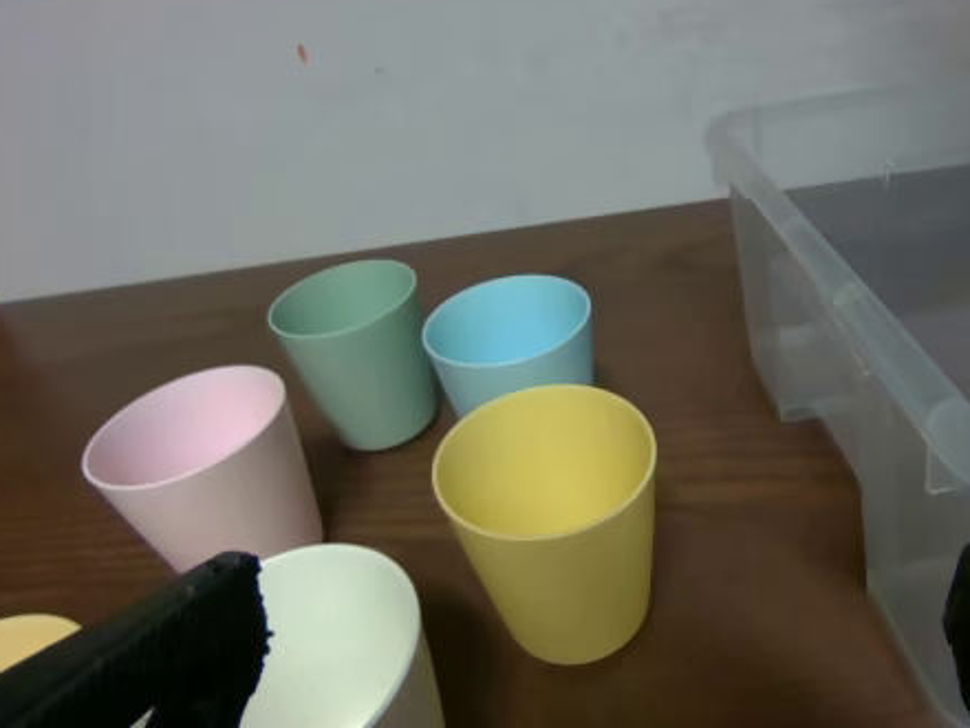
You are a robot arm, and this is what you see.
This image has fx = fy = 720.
The yellow cup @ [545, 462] is placed, relative to the container @ [878, 175], to the left in this shot.
The container @ [878, 175] is the target; the vertical direction the yellow cup needs to travel in the image is up.
